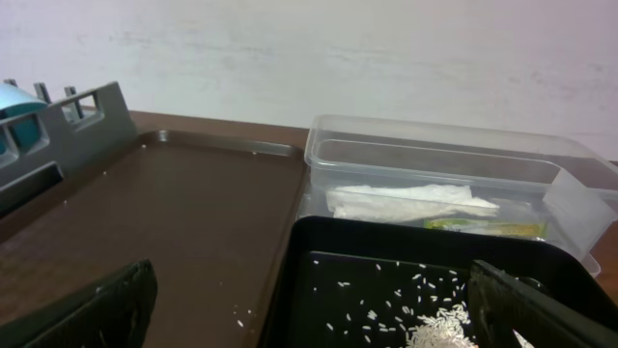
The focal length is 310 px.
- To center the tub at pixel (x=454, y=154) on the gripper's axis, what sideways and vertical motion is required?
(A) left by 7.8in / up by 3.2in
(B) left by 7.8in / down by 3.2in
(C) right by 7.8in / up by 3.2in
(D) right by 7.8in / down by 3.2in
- (D)
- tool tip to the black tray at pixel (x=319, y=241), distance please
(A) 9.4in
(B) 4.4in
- (A)
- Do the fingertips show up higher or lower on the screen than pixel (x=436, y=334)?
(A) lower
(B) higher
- (B)
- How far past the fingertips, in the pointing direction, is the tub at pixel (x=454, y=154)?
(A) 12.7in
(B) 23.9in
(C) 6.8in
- (A)
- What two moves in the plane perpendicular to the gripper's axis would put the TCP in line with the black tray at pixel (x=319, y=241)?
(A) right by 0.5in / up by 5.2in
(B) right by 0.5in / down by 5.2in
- (B)
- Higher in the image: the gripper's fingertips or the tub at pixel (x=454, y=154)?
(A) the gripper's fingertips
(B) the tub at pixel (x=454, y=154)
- (B)
